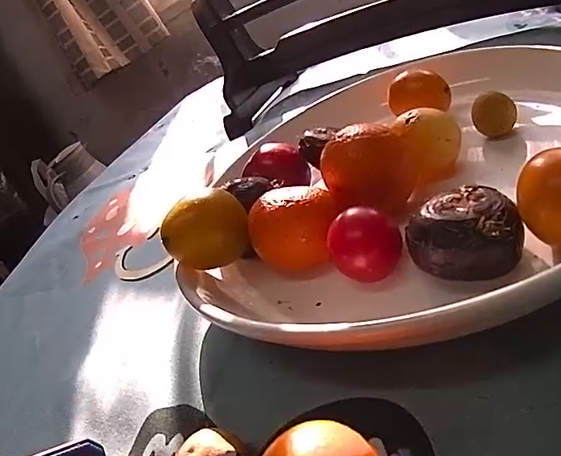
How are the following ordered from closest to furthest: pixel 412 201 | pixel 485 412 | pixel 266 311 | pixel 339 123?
1. pixel 485 412
2. pixel 266 311
3. pixel 412 201
4. pixel 339 123

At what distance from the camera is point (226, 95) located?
1.620ft

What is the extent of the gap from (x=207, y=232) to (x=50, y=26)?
3.749 feet

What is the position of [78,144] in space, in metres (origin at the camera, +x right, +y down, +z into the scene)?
(-0.465, -0.212, 1.075)

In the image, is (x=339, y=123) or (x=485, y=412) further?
(x=339, y=123)

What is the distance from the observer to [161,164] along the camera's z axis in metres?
0.523

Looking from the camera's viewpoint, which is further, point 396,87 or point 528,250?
point 396,87

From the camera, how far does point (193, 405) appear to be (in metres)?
0.205

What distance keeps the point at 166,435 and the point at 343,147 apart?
15.2 cm

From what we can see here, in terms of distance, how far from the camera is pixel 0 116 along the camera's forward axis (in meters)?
1.485

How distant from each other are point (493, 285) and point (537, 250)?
0.084ft

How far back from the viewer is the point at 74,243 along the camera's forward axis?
45.4 centimetres

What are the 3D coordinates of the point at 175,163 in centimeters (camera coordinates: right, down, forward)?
(-10.8, -6.9, 50.3)

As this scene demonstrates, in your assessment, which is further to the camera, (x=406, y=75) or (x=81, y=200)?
(x=81, y=200)

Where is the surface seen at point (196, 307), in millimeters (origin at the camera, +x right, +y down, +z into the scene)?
(-34, 31, 196)

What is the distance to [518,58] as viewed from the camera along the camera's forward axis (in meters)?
0.280

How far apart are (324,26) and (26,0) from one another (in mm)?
1016

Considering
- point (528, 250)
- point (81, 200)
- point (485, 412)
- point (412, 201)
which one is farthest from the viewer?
point (81, 200)

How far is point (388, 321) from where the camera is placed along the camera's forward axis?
0.136m

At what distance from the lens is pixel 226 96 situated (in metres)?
0.494

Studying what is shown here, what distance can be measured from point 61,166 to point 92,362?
0.891 m

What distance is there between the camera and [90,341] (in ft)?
1.003

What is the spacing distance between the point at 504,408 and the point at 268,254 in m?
0.124
